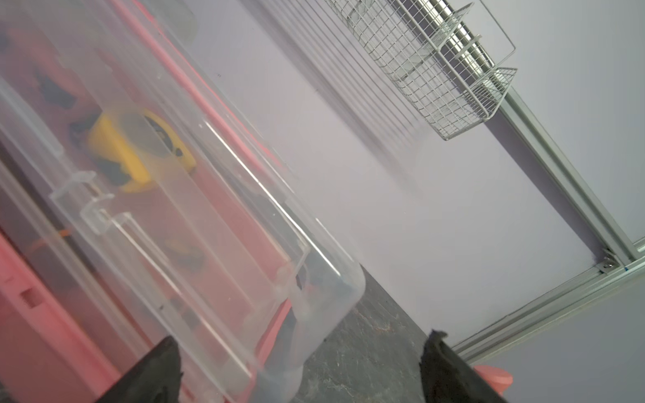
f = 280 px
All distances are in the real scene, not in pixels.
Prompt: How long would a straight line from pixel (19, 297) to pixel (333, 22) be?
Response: 54.7 centimeters

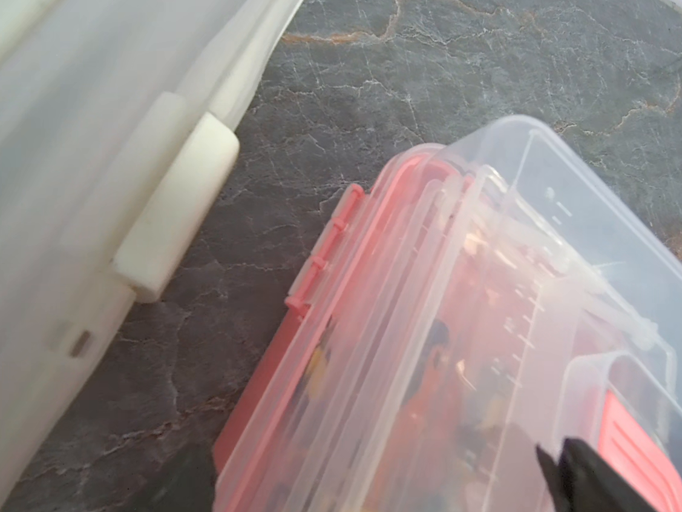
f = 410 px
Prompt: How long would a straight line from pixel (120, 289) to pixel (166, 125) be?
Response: 4.1 centimeters

